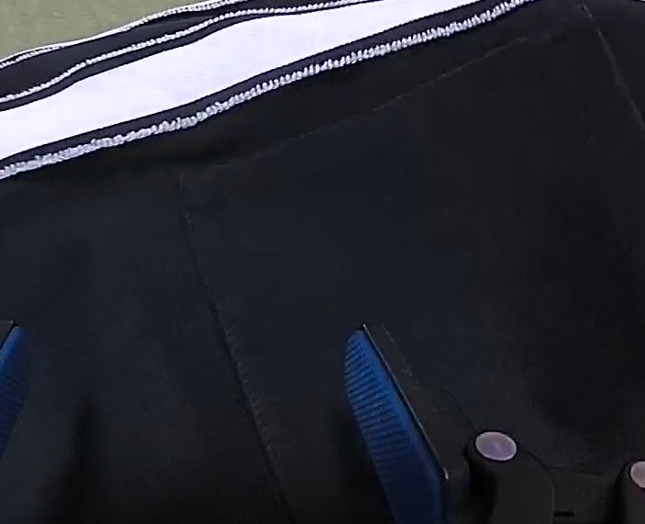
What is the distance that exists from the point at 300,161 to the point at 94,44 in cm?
10.9

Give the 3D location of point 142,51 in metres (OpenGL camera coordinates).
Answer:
(-0.070, 0.084, -0.206)

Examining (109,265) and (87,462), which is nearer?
(87,462)

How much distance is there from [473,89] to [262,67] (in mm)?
77

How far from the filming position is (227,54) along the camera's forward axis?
19.9cm

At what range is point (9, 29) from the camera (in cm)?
25.8

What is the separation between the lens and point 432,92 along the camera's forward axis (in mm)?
196

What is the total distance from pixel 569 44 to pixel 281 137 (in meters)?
0.115

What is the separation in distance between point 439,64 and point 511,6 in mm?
38

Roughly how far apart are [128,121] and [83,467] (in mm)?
124

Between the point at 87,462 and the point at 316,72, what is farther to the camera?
the point at 316,72

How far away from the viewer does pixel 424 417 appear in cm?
8.6

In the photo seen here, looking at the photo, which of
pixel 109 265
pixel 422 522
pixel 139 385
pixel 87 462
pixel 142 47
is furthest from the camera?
pixel 142 47

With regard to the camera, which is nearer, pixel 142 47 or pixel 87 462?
pixel 87 462

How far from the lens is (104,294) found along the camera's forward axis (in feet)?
0.594

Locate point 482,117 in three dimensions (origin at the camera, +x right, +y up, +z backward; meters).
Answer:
(0.058, 0.048, -0.191)

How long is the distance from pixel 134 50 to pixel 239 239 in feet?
0.301

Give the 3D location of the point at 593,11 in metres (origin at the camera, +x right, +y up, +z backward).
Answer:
(0.108, 0.088, -0.183)

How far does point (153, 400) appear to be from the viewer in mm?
163

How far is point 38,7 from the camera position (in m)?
0.266

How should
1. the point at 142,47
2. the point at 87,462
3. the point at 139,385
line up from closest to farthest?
the point at 87,462 → the point at 139,385 → the point at 142,47

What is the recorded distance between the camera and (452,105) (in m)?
0.194

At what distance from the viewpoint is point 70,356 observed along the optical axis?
170 millimetres
